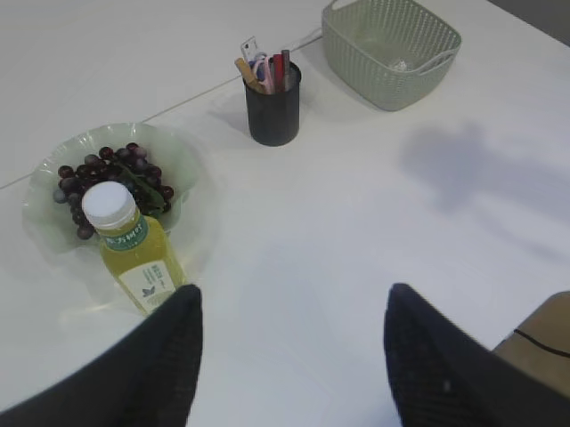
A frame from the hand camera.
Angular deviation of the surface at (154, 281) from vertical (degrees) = 0
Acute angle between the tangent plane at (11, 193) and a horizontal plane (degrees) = 0
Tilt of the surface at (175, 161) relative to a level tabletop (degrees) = 31
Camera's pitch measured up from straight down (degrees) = 33
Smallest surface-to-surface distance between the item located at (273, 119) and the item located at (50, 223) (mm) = 98
